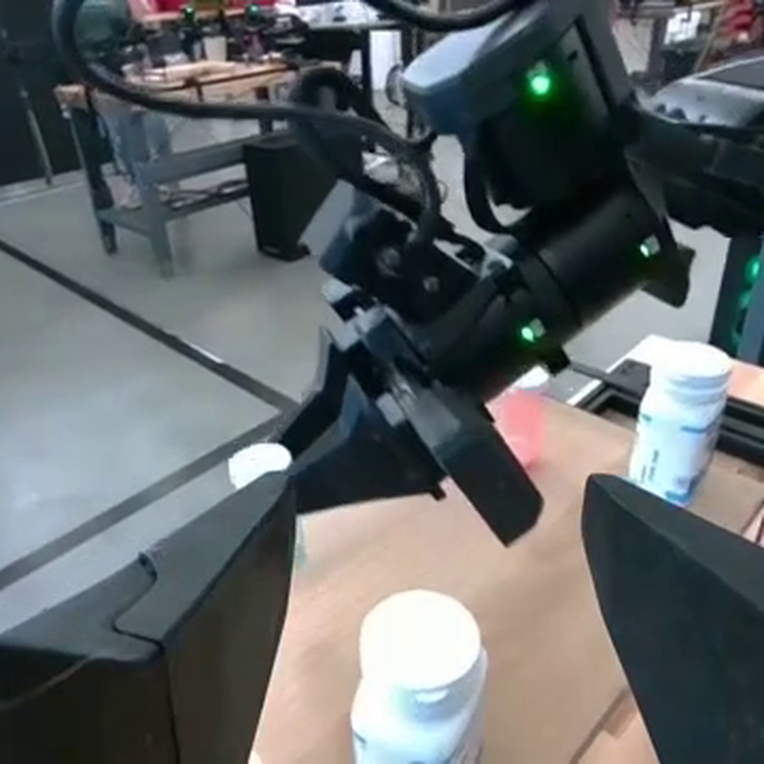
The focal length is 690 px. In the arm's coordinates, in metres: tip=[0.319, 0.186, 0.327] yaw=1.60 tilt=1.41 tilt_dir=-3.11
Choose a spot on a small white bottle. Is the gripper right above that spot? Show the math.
Small white bottle: pixel (417, 714)
Where the gripper would land: below the image
Offset right in the image ≈ -0.009 m
Offset up in the image ≈ 0.048 m
Image right, in the arm's axes = (cos(yaw), sin(yaw)) = (cos(1.60), sin(1.60)) = (-0.029, 1.000)
Image up, in the arm's axes = (-sin(yaw), cos(yaw)) = (-1.000, -0.029)
Move = offset right × image right + offset up × image up = -0.009 × (-0.029, 1.000) + 0.048 × (-1.000, -0.029) = (-0.048, -0.010) m
Target = tip + move = (0.319, 0.186) + (-0.048, -0.010) = (0.271, 0.176) m
Distance to move = √((-0.048)² + (-0.010)²) = 0.049 m
Lined up (within 0.02 m)? 0.049 ≥ 0.02, so no
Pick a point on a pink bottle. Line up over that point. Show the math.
Pink bottle: pixel (516, 410)
Where the gripper would land: below the image
Offset right in the image ≈ 0.058 m
Offset up in the image ≈ 0.264 m
Image right, in the arm's axes = (cos(yaw), sin(yaw)) = (cos(1.60), sin(1.60)) = (-0.029, 1.000)
Image up, in the arm's axes = (-sin(yaw), cos(yaw)) = (-1.000, -0.029)
Move = offset right × image right + offset up × image up = 0.058 × (-0.029, 1.000) + 0.264 × (-1.000, -0.029) = (-0.266, 0.050) m
Target = tip + move = (0.319, 0.186) + (-0.266, 0.050) = (0.053, 0.236) m
Distance to move = √((-0.266)² + 0.050²) = 0.271 m
Already lined up (within 0.02 m)? 0.271 ≥ 0.02, so no
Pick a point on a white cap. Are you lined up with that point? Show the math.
White cap: pixel (421, 633)
Where the gripper would land: below the image
Offset right in the image ≈ -0.006 m
Offset up in the image ≈ 0.069 m
Image right, in the arm's axes = (cos(yaw), sin(yaw)) = (cos(1.60), sin(1.60)) = (-0.029, 1.000)
Image up, in the arm's axes = (-sin(yaw), cos(yaw)) = (-1.000, -0.029)
Move = offset right × image right + offset up × image up = -0.006 × (-0.029, 1.000) + 0.069 × (-1.000, -0.029) = (-0.069, -0.008) m
Target = tip + move = (0.319, 0.186) + (-0.069, -0.008) = (0.250, 0.178) m
Distance to move = √((-0.069)² + (-0.008)²) = 0.069 m
Lined up (within 0.02 m)? 0.069 ≥ 0.02, so no
